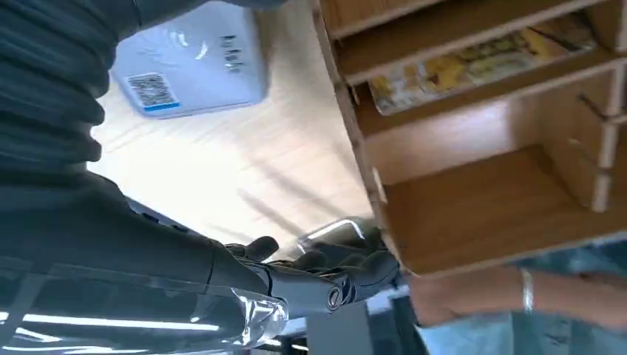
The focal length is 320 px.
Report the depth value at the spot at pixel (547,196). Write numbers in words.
nineteen centimetres
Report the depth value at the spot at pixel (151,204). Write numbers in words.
thirty-two centimetres
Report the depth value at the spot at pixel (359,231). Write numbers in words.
forty-four centimetres
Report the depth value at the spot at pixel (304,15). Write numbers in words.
seventeen centimetres
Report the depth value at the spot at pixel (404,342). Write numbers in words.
two hundred seventy-nine centimetres
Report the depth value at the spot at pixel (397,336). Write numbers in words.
two hundred eighty-three centimetres
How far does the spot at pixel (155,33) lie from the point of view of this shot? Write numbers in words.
fifteen centimetres
